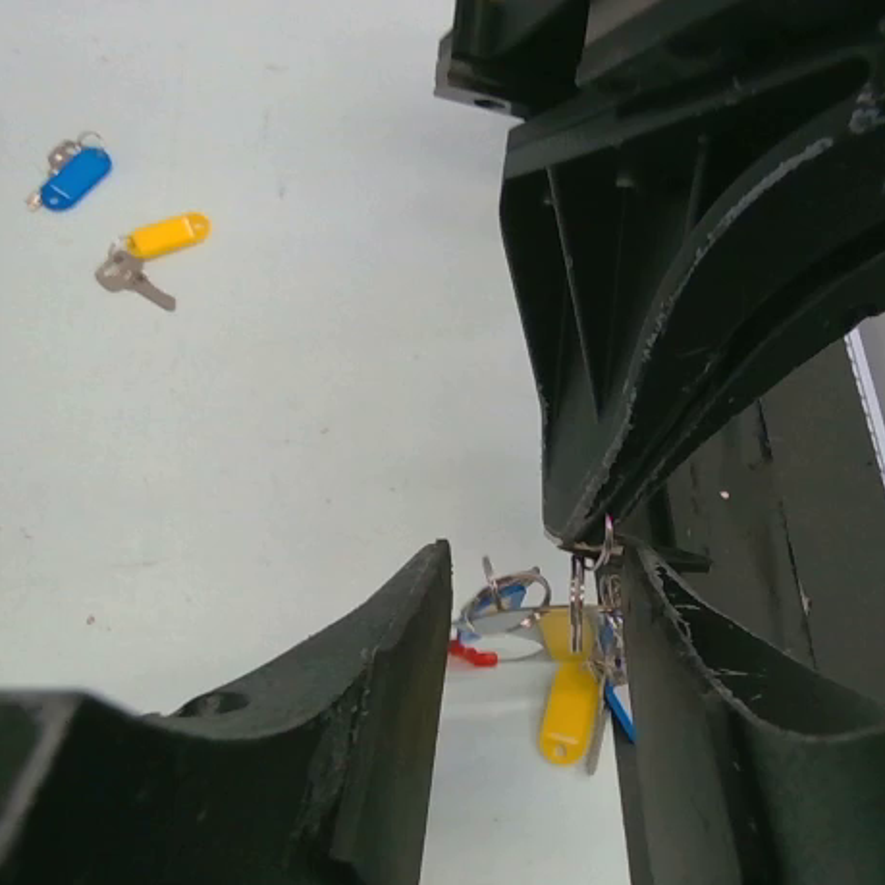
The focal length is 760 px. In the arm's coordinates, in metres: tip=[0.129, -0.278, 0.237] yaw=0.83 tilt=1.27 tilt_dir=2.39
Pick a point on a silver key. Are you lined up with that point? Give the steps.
Silver key: at (118, 274)
Going straight down, the gripper lands at: (526, 686)
Offset right in the image: about -0.237 m
Offset up in the image: about 0.230 m
Image right, in the arm's axes = (cos(yaw), sin(yaw)) = (cos(0.83), sin(0.83)) = (0.675, 0.738)
Image up, in the arm's axes = (-sin(yaw), cos(yaw)) = (-0.738, 0.675)
Move = offset right * image right + offset up * image up = -0.237 * (0.675, 0.738) + 0.230 * (-0.738, 0.675) = (-0.330, -0.020) m
Target = tip + move = (0.129, -0.278) + (-0.330, -0.020) = (-0.201, -0.298) m
Length of the move = sqrt((-0.330)^2 + (-0.020)^2) = 0.331 m
Lined up (within 0.02 m)? 0.331 >= 0.02, so no
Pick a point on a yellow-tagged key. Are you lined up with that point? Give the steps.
Yellow-tagged key: at (186, 230)
Going straight down, the gripper lands at: (526, 686)
Offset right in the image: about -0.203 m
Offset up in the image: about 0.260 m
Image right, in the arm's axes = (cos(yaw), sin(yaw)) = (cos(0.83), sin(0.83)) = (0.675, 0.738)
Image up, in the arm's axes = (-sin(yaw), cos(yaw)) = (-0.738, 0.675)
Move = offset right * image right + offset up * image up = -0.203 * (0.675, 0.738) + 0.260 * (-0.738, 0.675) = (-0.329, 0.026) m
Target = tip + move = (0.129, -0.278) + (-0.329, 0.026) = (-0.200, -0.252) m
Length of the move = sqrt((-0.329)^2 + 0.026^2) = 0.330 m
Lined up (within 0.02 m)? 0.330 >= 0.02, so no
